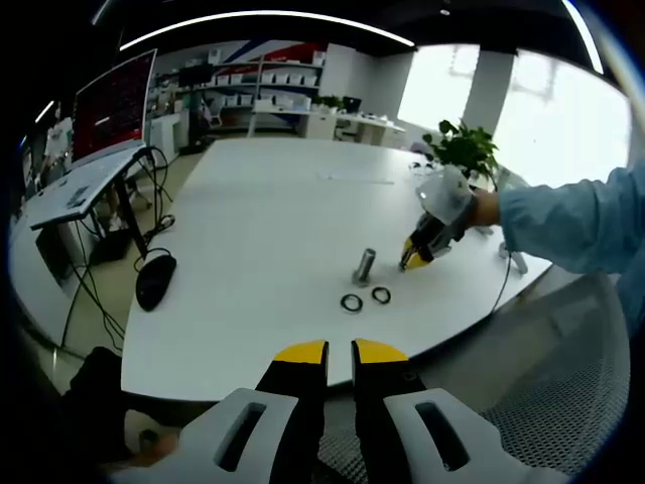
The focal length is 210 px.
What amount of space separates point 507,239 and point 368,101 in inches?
236.15

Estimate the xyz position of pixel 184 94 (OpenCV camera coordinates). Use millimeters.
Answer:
(-2952, -2940, 2530)

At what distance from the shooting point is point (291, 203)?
542 mm

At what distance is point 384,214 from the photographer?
1.903 feet

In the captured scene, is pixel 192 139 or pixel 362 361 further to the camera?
pixel 192 139

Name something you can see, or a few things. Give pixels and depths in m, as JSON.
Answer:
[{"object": "potted plant", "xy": [464, 151], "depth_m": 0.834}, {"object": "stud", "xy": [364, 266], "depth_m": 0.354}, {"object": "black mouse", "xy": [154, 279], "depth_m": 0.258}]

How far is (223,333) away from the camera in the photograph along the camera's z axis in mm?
251

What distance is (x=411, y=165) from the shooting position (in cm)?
108.7

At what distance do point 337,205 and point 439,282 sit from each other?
1.085 feet

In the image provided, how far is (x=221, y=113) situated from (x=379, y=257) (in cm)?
596.4

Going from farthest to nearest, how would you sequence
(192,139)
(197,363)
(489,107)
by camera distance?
(192,139)
(489,107)
(197,363)

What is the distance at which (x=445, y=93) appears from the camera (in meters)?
2.61

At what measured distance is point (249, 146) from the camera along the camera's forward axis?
2.989 feet

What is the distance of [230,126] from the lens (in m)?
4.34

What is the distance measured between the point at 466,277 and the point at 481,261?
11.9 centimetres

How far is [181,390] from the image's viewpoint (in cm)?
16.8

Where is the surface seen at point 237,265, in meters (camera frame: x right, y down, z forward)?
(-0.178, 0.036, 0.351)

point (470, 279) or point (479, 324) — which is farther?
point (470, 279)
